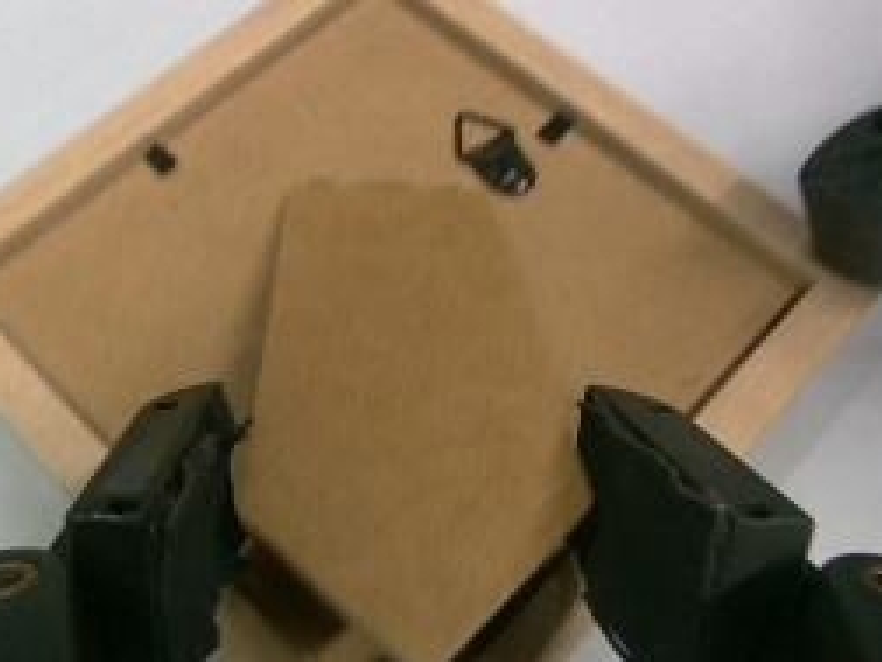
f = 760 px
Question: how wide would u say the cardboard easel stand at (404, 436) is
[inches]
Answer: 1.6 inches

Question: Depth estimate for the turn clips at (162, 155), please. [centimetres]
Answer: 13.9 centimetres

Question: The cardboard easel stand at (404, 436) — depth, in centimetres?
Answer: 9.2 centimetres

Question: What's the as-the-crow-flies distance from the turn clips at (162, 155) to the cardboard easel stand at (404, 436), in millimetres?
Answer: 79 millimetres

